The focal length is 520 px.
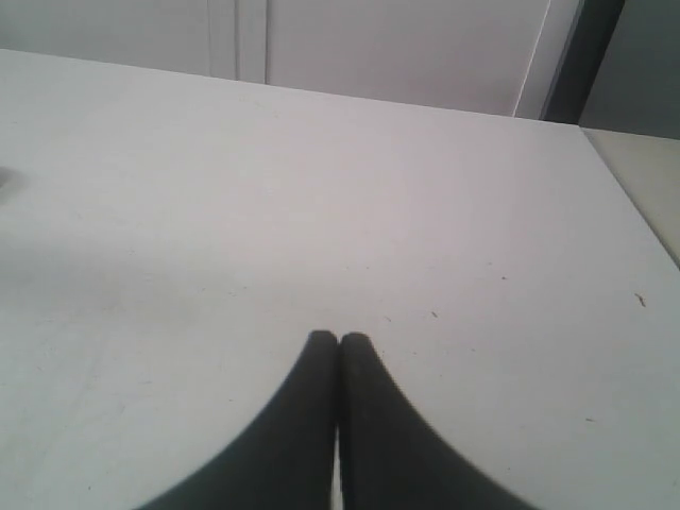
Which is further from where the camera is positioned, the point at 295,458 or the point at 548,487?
the point at 548,487

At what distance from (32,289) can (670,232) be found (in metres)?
0.543

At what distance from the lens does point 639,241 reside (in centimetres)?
48.0

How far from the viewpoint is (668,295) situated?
1.370ft

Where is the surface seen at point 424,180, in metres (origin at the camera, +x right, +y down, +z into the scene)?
(0.088, -0.054, 0.538)

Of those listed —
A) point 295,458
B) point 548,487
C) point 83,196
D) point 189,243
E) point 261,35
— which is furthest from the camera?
point 261,35

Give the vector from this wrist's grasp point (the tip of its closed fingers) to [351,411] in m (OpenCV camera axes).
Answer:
(0.003, -0.003, -0.035)

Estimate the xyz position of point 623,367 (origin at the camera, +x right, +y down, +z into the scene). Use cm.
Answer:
(18.9, 9.0, 35.1)

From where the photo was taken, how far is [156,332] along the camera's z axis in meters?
0.338

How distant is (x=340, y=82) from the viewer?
85.9 cm

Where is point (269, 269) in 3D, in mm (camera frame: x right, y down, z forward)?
(-53, 28, 399)

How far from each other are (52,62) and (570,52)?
29.64 inches

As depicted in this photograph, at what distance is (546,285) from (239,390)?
0.251 m

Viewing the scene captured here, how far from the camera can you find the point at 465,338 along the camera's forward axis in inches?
14.13

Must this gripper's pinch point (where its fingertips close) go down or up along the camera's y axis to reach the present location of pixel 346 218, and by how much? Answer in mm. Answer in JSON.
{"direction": "up", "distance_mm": 44}

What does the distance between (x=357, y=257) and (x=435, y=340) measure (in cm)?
9.8

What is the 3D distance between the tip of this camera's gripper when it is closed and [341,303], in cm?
25.6

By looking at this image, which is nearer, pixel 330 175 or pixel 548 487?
pixel 548 487

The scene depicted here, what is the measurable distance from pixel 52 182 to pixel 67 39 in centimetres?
49.5

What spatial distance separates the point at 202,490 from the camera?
6.1 centimetres

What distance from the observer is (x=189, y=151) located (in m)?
0.540

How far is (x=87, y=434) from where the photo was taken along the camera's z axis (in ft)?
0.909

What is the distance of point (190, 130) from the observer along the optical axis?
1.910 feet

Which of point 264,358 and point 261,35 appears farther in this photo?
point 261,35

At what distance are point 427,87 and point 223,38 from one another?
0.332 m

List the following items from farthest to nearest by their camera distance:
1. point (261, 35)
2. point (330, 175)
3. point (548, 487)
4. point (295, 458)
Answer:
point (261, 35) > point (330, 175) > point (548, 487) > point (295, 458)

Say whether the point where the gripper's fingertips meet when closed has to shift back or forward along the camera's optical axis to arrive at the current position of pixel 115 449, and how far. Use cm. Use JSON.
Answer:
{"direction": "forward", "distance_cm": 15.1}
